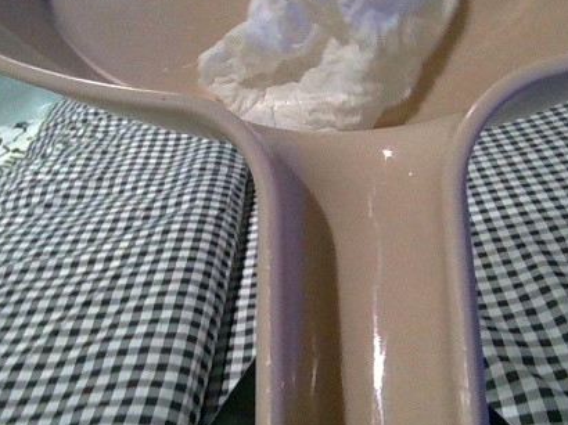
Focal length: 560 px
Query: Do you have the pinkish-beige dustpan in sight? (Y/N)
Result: Y
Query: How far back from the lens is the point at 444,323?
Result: 75 mm
